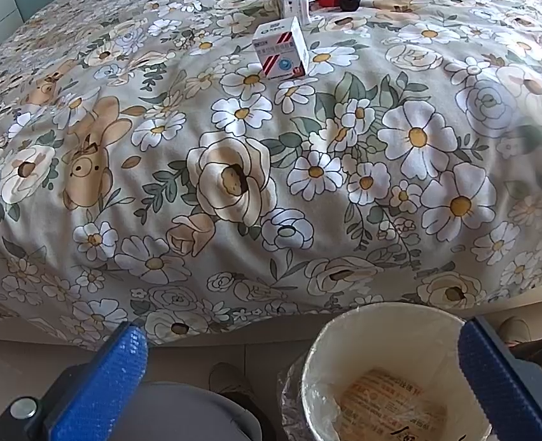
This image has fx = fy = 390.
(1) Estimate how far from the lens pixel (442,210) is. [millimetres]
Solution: Around 347 mm.
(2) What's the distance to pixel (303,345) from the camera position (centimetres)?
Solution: Pixel (303,345) sits about 78.0 cm away.
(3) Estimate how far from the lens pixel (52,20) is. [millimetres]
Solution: 1079 mm.
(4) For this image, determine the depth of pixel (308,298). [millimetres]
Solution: Maybe 458 mm.
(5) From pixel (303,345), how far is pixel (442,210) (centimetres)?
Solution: I get 51.9 cm.
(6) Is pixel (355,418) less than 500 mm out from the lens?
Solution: no
